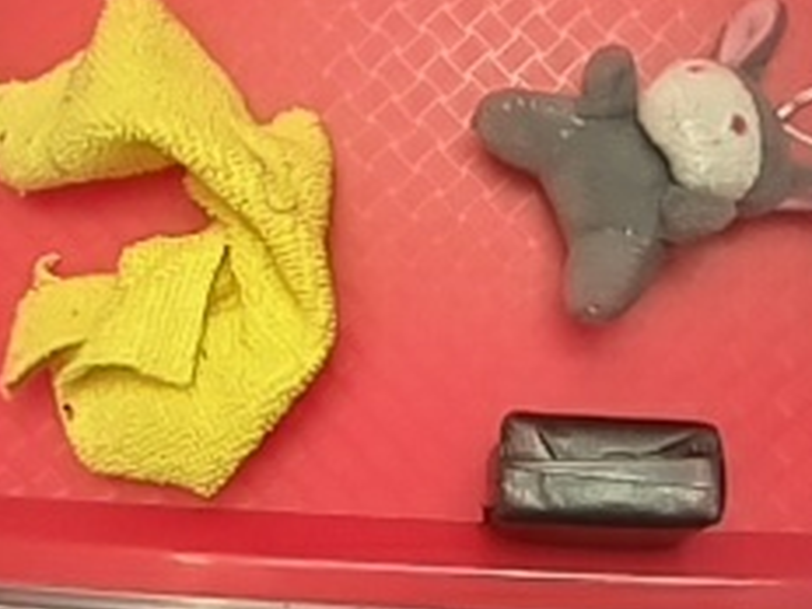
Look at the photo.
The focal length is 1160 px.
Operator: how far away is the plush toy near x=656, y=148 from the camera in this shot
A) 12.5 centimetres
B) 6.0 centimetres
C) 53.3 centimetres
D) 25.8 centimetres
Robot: D
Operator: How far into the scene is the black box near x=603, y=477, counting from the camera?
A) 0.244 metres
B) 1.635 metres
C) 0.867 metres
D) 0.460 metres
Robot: A
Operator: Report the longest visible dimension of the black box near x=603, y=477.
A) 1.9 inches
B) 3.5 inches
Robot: A
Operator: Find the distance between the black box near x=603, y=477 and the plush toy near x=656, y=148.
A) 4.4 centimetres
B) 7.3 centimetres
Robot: B
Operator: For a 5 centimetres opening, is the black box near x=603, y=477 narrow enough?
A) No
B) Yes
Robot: B
